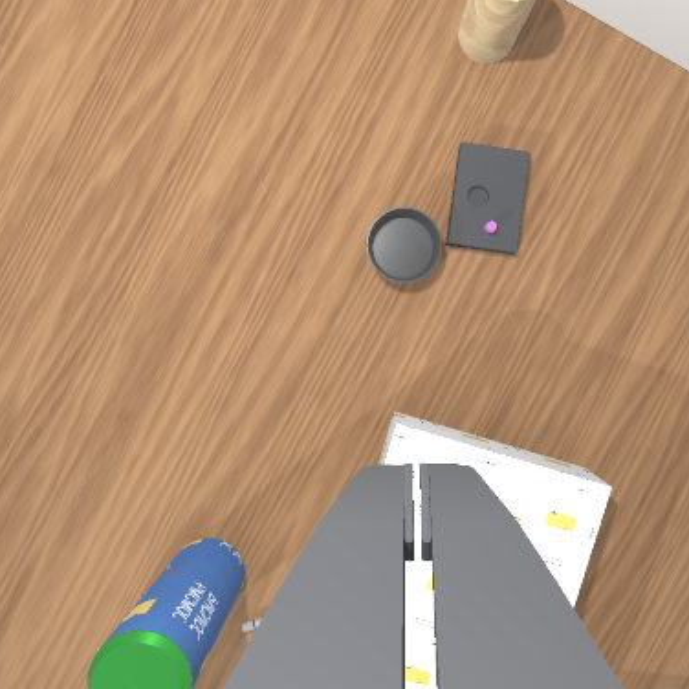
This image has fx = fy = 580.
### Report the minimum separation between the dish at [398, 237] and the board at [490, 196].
~0.7 centimetres.

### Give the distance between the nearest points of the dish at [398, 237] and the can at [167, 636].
~22.5 centimetres.

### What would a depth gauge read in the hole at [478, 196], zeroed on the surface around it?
~0.5 centimetres.

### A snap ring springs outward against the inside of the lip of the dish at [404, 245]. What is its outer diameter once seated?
~5.1 centimetres.

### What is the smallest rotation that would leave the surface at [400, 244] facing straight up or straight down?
~0°.

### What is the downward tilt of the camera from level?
~86°.

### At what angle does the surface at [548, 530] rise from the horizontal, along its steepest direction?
~0°.

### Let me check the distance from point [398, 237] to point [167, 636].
~28.5 centimetres.

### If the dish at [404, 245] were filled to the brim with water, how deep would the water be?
~1.7 centimetres.

